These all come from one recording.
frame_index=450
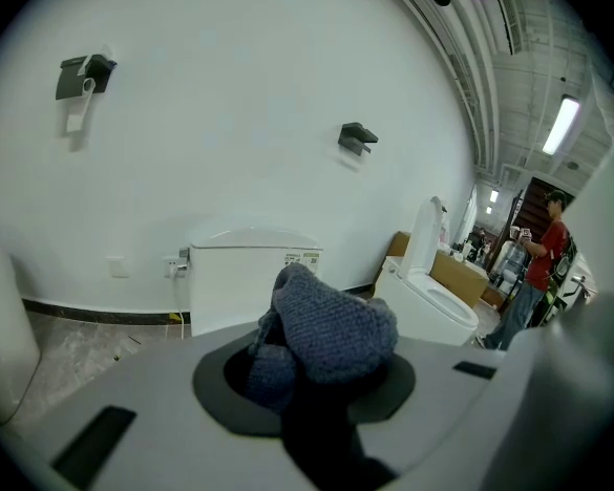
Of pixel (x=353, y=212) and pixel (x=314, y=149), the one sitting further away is pixel (x=353, y=212).
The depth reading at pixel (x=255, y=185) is 23 inches.
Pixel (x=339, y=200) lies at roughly 32 inches from the camera.
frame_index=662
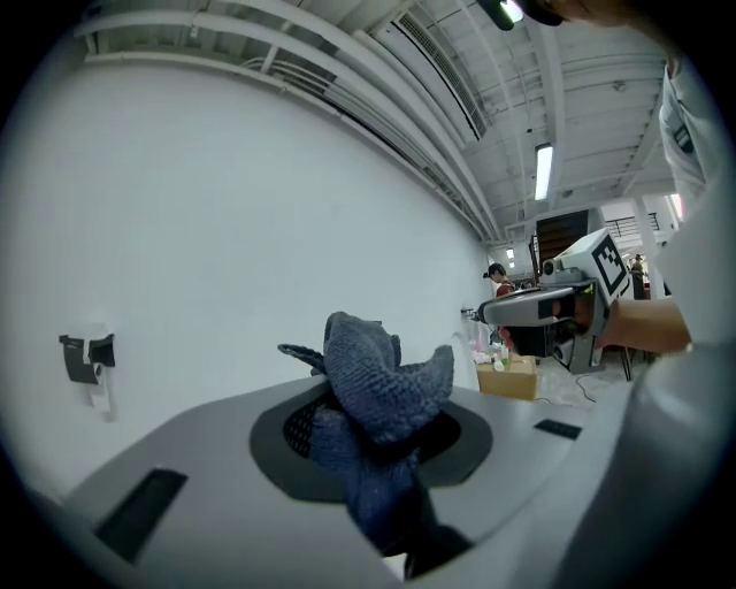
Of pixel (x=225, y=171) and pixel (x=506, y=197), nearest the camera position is pixel (x=225, y=171).
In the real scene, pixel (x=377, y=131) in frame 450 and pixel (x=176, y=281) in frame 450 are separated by 50 inches, point to point.
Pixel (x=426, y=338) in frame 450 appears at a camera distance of 27 inches.
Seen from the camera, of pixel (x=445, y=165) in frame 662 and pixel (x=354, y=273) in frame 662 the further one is pixel (x=445, y=165) in frame 662.
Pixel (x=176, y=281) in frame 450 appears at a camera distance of 22 inches.
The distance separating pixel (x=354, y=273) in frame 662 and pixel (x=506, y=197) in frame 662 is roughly 128 inches.
